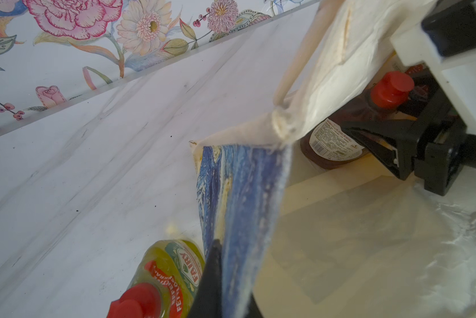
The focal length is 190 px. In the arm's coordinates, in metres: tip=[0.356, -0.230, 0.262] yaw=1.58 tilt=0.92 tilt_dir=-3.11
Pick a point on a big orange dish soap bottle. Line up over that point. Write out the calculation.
Big orange dish soap bottle: pixel (327, 145)
Where the gripper would land: (229, 244)
Gap right in the image: about 0.151 m
Gap up in the image: about 0.127 m
Image right, in the arm's axes = (cos(yaw), sin(yaw)) = (cos(1.58), sin(1.58)) = (-0.009, 1.000)
Image up, in the arm's axes = (-sin(yaw), cos(yaw)) = (-1.000, -0.009)
Move = gap right * image right + gap up * image up = 0.151 * (-0.009, 1.000) + 0.127 * (-1.000, -0.009) = (-0.128, 0.150) m
Target = tip + move = (0.356, -0.230) + (-0.128, 0.150) = (0.228, -0.080) m
Length of the move = sqrt((-0.128)^2 + 0.150^2) = 0.197 m
Already lined up (within 0.02 m)? 0.197 >= 0.02, so no
